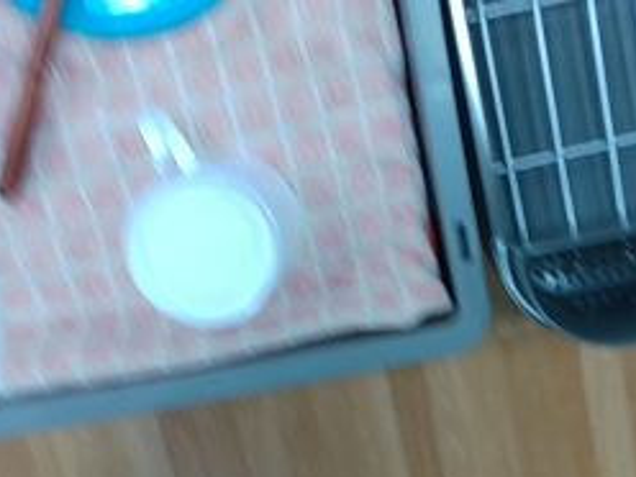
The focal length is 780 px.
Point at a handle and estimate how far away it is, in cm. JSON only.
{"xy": [173, 157], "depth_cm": 40.6}
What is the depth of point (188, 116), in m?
0.40
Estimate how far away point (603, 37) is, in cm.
46.5
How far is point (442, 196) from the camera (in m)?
0.40
